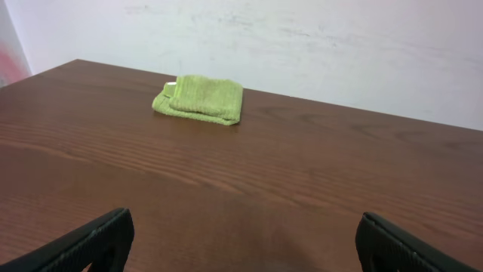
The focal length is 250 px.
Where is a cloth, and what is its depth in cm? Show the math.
Location: (204, 98)
Edge pixels: (162, 91), (241, 104)
Apparent size = √((241 − 162)² + (104 − 91)²) = 80 px
True size ≈ 16.0 cm
Depth = focal length × true size / apparent size = 250 × 16.0 / 80 = 50.0 cm
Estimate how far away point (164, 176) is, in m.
0.337
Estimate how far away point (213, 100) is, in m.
0.483
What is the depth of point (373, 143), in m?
0.474
